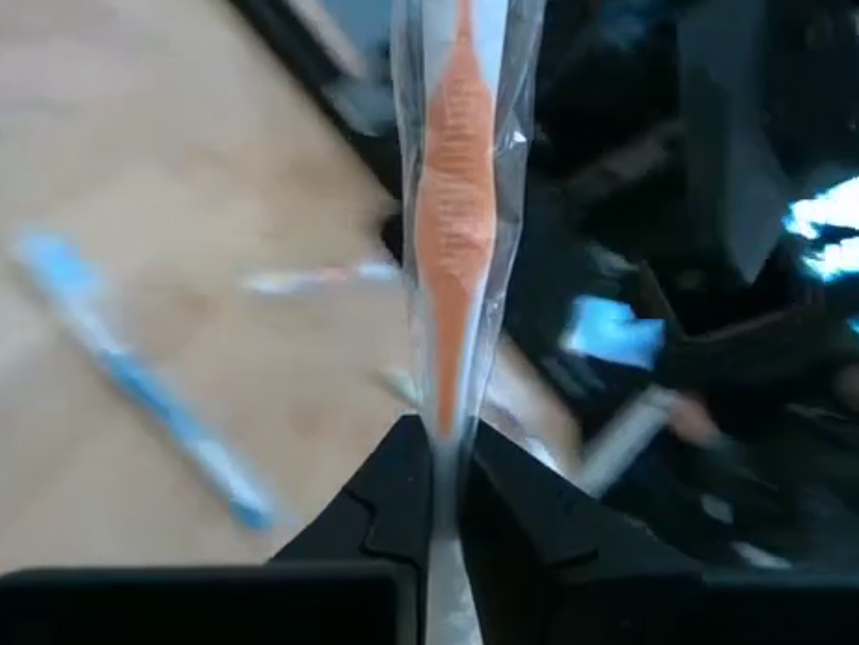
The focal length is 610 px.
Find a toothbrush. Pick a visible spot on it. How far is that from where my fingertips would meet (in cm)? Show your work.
Where the fingertips would meet: pixel (438, 437), depth ≈ 11.0 cm
Toothbrush: pixel (66, 278), depth ≈ 30.3 cm
Forward = object depth − fingertip depth = 30.3 − 11.0 = 19.3 cm
Right of the fingertips ≈ -17.0 cm
Down from the fingertips ≈ -4.6 cm
Total distance = √(forward² + right² + down²) = √(19.3² + (-17.0)² + (-4.6)²) = 26.1 cm
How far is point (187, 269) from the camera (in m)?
0.366
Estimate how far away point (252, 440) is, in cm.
34.2
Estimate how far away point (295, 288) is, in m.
0.433
